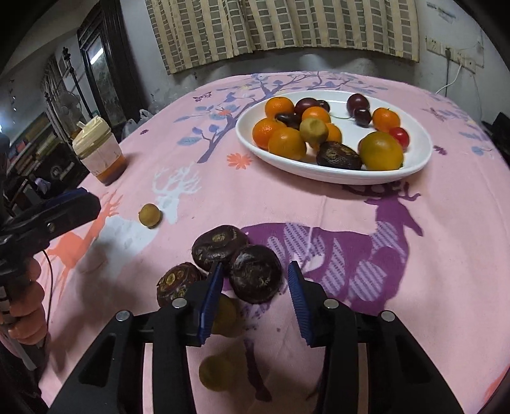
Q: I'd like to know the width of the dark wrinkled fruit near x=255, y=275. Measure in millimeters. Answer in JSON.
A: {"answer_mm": 32}
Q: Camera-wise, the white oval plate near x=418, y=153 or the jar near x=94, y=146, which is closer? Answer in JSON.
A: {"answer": "white oval plate"}
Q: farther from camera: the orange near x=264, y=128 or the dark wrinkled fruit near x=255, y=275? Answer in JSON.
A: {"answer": "orange"}
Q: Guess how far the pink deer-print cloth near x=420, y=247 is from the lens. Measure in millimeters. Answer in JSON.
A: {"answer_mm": 114}
